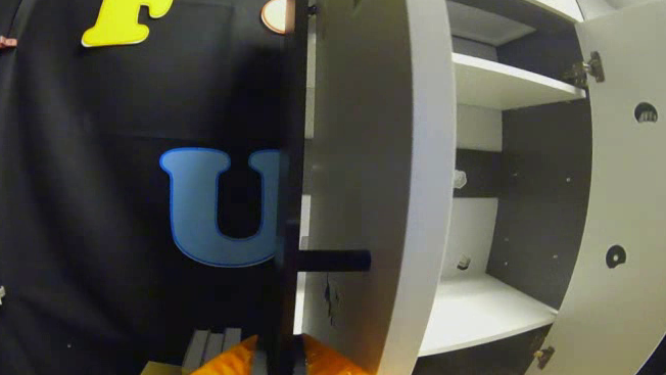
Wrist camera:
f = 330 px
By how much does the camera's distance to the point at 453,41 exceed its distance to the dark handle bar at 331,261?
about 56 cm
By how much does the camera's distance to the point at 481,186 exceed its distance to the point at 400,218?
about 64 cm
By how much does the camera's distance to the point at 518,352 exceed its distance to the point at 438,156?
about 46 cm
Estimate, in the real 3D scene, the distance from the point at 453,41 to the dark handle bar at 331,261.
about 77 cm
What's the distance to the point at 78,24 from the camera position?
about 53 cm
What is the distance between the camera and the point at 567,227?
about 51 cm
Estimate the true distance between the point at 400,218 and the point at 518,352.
about 72 cm
